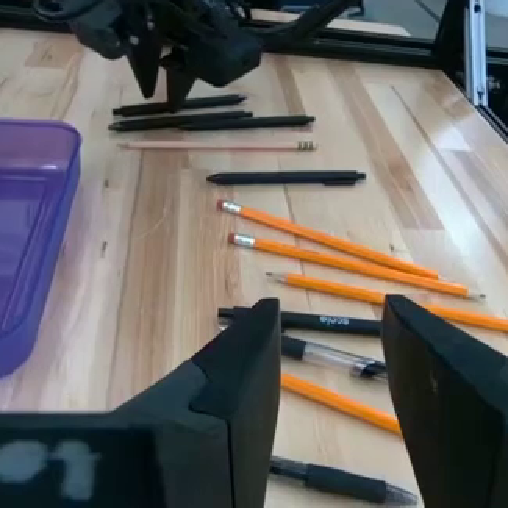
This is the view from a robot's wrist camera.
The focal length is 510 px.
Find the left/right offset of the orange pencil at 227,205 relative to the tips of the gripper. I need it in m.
Left: 0.061 metres
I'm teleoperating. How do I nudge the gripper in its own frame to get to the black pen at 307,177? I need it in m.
Right: 0.002 metres, down: 0.052 metres and forward: 0.339 metres
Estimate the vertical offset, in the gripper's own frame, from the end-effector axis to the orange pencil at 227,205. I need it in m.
Down: 0.061 metres
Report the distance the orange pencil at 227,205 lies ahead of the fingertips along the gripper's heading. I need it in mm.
Around 285 millimetres
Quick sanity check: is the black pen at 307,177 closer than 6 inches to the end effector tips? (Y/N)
N
